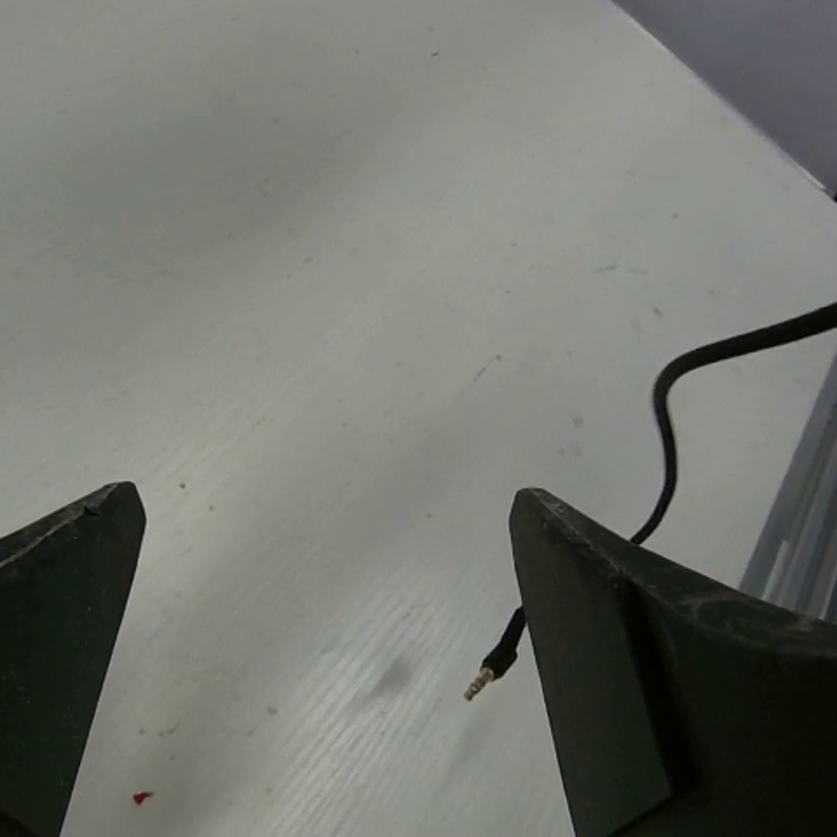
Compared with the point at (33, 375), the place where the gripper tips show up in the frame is lower.
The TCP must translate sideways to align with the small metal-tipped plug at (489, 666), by 5.8 centimetres to the right.
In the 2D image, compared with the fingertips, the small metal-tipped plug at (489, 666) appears lower.
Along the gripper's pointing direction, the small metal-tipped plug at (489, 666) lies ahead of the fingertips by 1.0 centimetres.
